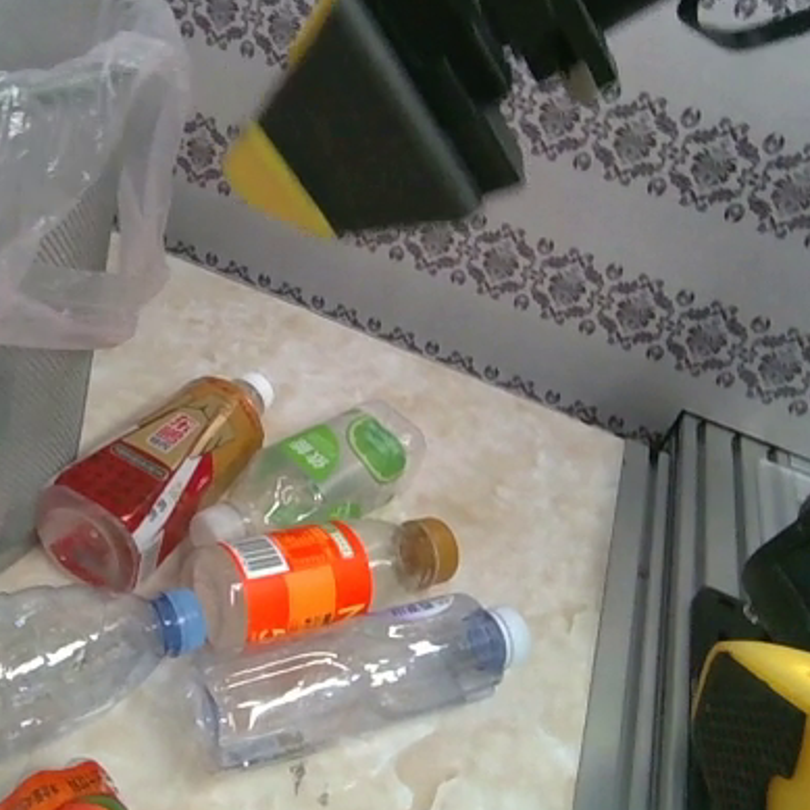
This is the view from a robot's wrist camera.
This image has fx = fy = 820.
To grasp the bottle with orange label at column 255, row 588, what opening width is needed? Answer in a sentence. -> To fit around the bottle with orange label at column 255, row 588, the fingers should spread 5.1 cm.
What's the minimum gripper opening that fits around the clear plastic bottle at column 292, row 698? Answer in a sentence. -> Side to side, the width of the clear plastic bottle at column 292, row 698 is about 5.1 cm.
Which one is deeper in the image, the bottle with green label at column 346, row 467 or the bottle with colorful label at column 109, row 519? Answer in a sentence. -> Seen from the camera, of the bottle with colorful label at column 109, row 519 and the bottle with green label at column 346, row 467 the further one is the bottle with green label.
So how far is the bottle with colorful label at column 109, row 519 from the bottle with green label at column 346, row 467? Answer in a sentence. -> The 3D distance between the bottle with colorful label at column 109, row 519 and the bottle with green label at column 346, row 467 comes to 14.9 cm.
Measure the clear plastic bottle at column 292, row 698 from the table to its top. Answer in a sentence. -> As it sits, the clear plastic bottle at column 292, row 698 is 5.2 cm tall.
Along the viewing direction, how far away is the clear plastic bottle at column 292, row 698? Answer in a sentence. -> The image puts the clear plastic bottle at column 292, row 698 at a depth of 38.1 cm.
